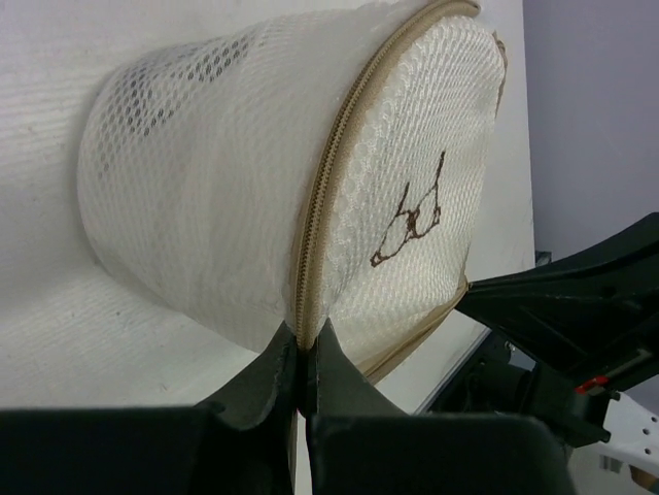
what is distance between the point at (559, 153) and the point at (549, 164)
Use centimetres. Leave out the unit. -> 2.3
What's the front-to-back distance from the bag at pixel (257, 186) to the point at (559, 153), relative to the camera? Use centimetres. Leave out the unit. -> 50.2
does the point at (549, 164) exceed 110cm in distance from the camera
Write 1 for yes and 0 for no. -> 0
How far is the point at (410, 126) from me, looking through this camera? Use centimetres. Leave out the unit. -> 13.1
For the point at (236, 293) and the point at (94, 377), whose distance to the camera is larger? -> point at (94, 377)
